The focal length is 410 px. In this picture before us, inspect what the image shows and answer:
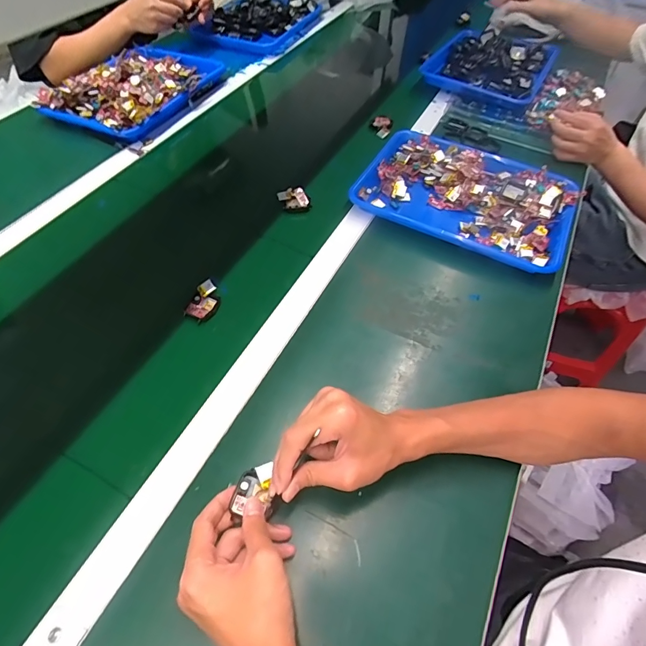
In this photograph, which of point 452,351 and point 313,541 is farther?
point 452,351

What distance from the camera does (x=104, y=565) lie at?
0.37m

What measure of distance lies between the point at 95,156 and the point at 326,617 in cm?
79.8

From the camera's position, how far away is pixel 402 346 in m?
0.52

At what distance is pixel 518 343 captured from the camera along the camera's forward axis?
51.7cm

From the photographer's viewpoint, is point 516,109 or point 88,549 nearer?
point 88,549

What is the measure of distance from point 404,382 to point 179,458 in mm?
264

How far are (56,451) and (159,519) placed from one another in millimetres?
592

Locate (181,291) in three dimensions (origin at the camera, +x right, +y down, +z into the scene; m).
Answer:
(-0.347, -0.077, 1.003)

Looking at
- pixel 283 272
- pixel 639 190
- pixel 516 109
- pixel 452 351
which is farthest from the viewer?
pixel 516 109

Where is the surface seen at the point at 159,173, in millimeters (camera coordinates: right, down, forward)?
(-511, -466, 1274)

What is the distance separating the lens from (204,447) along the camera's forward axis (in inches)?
16.97

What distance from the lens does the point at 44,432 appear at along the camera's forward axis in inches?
31.99

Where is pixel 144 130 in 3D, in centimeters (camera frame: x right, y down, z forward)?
(-33.1, -35.7, 75.8)

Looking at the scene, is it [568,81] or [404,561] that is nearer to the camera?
[404,561]

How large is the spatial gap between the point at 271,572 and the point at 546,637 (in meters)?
0.27

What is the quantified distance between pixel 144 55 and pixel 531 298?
0.97 m

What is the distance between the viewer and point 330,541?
0.39 metres

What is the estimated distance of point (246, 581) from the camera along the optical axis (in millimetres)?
308

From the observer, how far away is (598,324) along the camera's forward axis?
134.7cm

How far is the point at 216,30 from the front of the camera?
105.5 cm

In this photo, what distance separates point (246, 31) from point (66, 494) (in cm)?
109.7

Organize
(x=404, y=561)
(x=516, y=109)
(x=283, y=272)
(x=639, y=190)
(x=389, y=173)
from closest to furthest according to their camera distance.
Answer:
(x=404, y=561), (x=283, y=272), (x=389, y=173), (x=639, y=190), (x=516, y=109)
